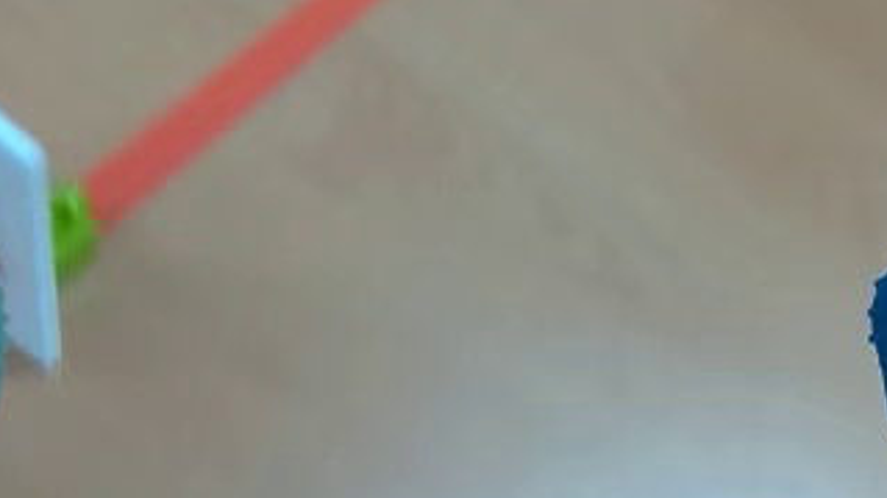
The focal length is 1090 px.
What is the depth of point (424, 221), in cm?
38.6
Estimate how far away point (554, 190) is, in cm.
41.2
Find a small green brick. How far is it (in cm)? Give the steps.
Position in the image: (73, 223)
Endpoints: (72, 186), (78, 270)
Apparent size = sqrt((78 - 72)^2 + (270 - 186)^2) = 84 px
Real size: about 2.6 cm
Depth = focal length * real size / apparent size = 1090 * 2.6 / 84 = 33.7 cm
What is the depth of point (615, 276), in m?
0.40
